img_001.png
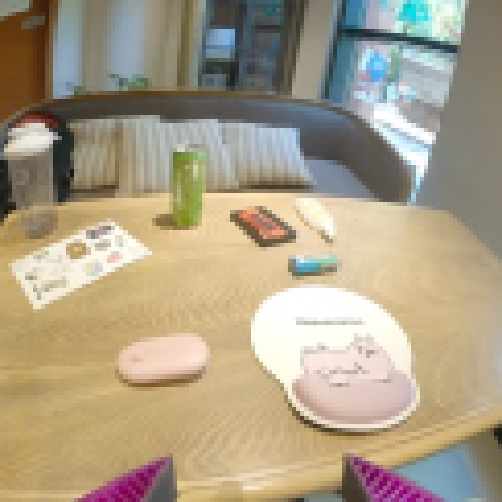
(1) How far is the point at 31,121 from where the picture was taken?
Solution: 138 centimetres
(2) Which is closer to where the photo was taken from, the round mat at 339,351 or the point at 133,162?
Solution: the round mat at 339,351
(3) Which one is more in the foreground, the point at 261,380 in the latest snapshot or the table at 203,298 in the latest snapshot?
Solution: the point at 261,380 in the latest snapshot
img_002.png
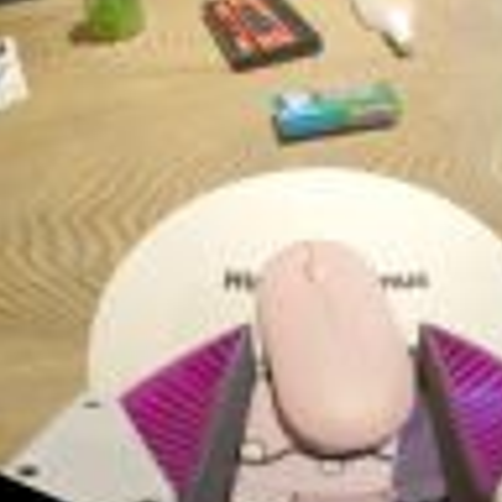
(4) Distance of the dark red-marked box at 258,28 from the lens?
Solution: 36 centimetres
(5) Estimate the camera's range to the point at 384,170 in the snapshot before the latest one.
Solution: 150 centimetres
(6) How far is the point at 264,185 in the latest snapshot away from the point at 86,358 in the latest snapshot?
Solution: 14 centimetres
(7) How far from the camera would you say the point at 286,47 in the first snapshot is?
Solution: 268 centimetres
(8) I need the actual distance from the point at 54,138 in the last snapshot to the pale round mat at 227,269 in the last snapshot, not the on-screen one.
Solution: 18 centimetres
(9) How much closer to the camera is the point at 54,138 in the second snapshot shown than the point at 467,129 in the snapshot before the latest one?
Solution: 98 centimetres
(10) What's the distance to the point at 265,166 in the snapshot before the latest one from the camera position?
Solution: 143 centimetres
